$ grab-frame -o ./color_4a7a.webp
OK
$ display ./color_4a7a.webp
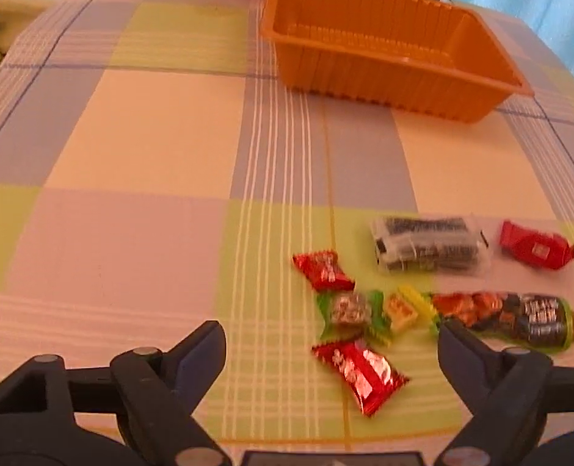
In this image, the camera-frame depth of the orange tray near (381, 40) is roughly 53 centimeters.
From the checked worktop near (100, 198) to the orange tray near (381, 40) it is 40 centimeters.
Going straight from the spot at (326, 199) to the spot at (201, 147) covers 11 centimeters.
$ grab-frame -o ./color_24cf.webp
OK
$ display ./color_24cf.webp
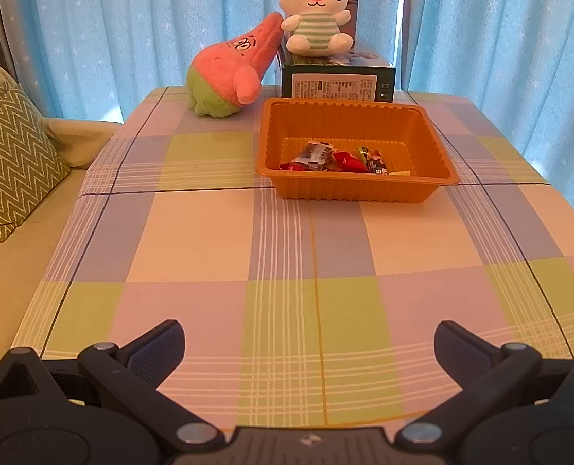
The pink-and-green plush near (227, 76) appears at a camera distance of 66 centimeters.
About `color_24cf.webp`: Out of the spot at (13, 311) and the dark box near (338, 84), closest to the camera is the dark box near (338, 84).
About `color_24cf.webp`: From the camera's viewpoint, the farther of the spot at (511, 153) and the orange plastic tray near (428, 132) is the spot at (511, 153).
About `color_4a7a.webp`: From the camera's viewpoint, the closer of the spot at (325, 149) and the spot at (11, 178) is the spot at (11, 178).
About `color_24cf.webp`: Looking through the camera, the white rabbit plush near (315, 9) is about 58 centimeters away.
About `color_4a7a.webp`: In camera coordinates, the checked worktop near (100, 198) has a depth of 31 centimeters.
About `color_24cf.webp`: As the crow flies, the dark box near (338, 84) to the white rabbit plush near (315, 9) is 14 centimeters.
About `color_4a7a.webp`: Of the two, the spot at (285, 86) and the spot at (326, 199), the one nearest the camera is the spot at (326, 199).
